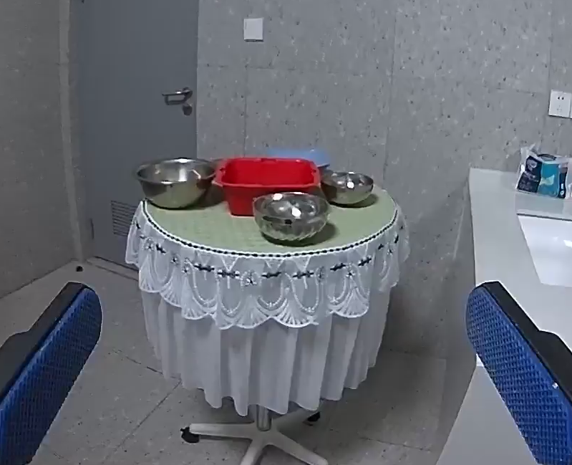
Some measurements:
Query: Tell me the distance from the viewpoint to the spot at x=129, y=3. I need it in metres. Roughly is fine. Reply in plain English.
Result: The spot at x=129, y=3 lies at roughly 1.76 m from the camera.
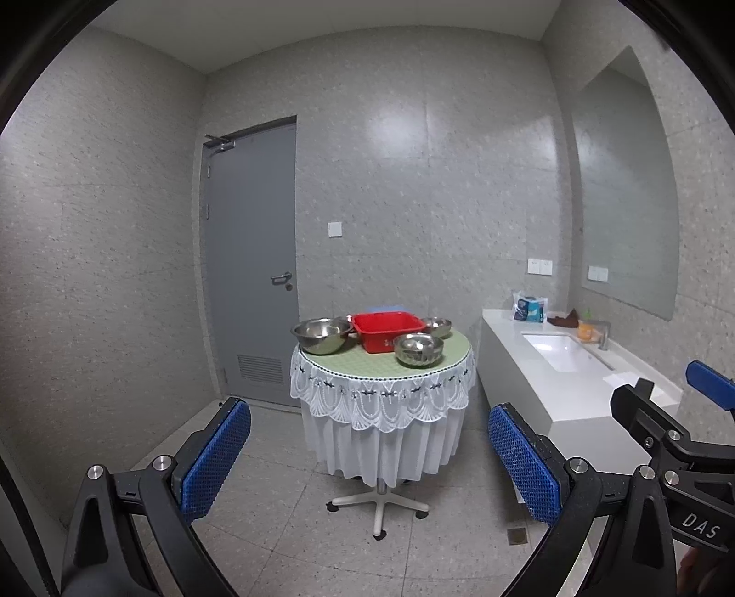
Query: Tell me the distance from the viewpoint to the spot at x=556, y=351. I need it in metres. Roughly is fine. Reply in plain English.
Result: The spot at x=556, y=351 lies at roughly 1.04 m from the camera.
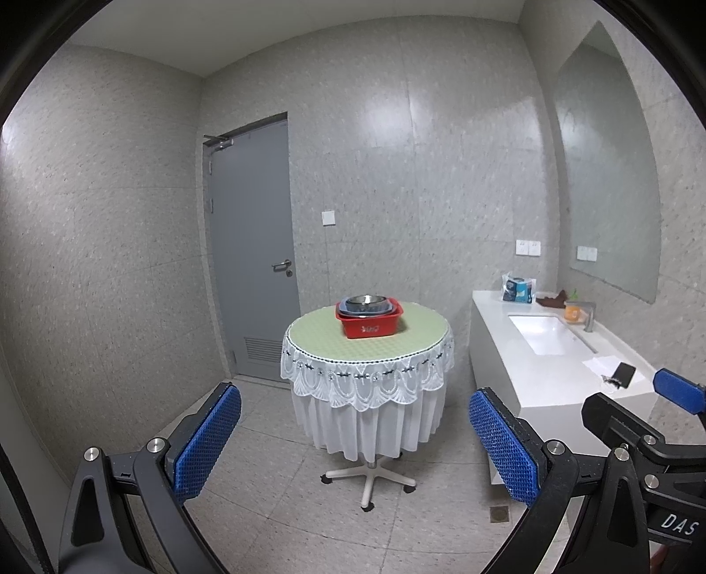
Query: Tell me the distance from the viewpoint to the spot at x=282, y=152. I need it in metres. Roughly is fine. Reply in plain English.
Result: The spot at x=282, y=152 lies at roughly 1.58 m from the camera.
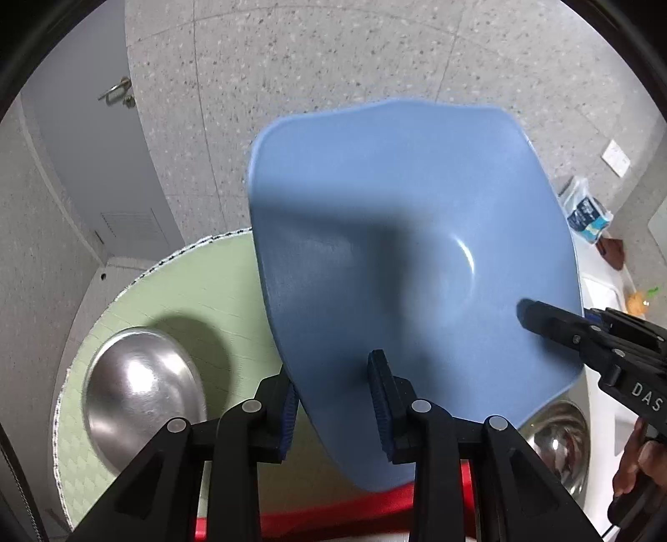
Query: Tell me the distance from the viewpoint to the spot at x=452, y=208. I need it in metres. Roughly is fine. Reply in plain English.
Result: The spot at x=452, y=208 lies at roughly 0.16 m from the camera.
